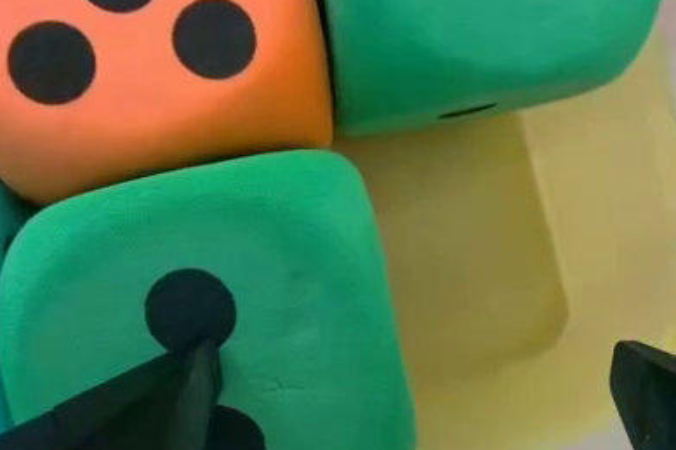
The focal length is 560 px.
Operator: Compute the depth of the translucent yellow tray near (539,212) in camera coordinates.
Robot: ~199mm
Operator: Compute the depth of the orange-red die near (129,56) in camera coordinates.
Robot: ~105mm
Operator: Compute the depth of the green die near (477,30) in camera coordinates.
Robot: ~112mm
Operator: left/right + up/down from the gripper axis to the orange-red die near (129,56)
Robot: 54mm left, 56mm up
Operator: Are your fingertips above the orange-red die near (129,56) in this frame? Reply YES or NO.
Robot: NO
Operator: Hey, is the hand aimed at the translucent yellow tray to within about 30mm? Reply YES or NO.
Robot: NO
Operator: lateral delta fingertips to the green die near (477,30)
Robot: 12mm right
